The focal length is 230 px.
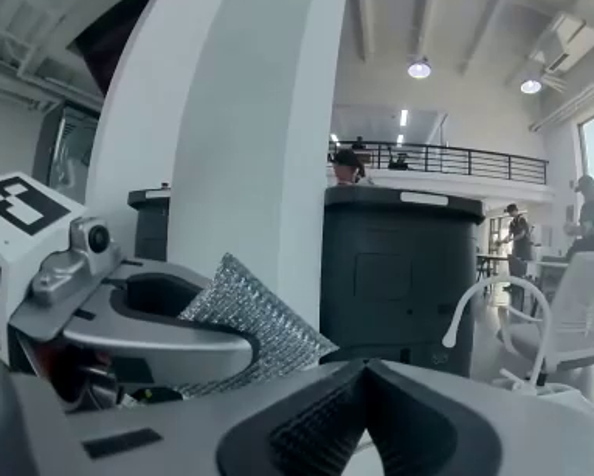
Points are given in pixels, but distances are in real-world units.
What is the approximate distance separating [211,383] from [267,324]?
51 millimetres

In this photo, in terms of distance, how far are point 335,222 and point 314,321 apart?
0.840 ft

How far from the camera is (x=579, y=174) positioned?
280.8 centimetres

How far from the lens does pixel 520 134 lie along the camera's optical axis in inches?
164.02

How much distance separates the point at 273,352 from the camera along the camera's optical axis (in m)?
0.13

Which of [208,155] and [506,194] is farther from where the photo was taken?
[506,194]

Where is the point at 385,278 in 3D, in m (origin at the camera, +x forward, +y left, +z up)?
(0.569, -0.226, -0.107)

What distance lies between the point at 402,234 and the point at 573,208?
6748 millimetres

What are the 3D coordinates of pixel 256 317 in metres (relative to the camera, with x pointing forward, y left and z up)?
(0.131, 0.024, -0.044)

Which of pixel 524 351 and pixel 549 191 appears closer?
pixel 524 351

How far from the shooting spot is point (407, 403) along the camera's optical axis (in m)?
0.07

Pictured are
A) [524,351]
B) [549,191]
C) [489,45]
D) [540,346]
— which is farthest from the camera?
[549,191]

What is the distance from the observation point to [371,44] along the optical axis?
4.63m

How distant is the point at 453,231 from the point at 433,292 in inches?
7.21

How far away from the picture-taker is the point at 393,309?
0.57 m

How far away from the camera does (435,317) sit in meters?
0.55

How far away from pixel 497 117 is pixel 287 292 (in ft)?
24.34

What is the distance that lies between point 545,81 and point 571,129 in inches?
57.56

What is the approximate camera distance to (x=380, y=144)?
5756 millimetres

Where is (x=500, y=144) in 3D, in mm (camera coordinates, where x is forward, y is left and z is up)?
(4467, -5300, 2678)

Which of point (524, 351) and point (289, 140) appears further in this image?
point (524, 351)

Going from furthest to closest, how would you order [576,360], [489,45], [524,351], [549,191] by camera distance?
[549,191], [489,45], [524,351], [576,360]

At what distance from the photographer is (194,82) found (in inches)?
15.01
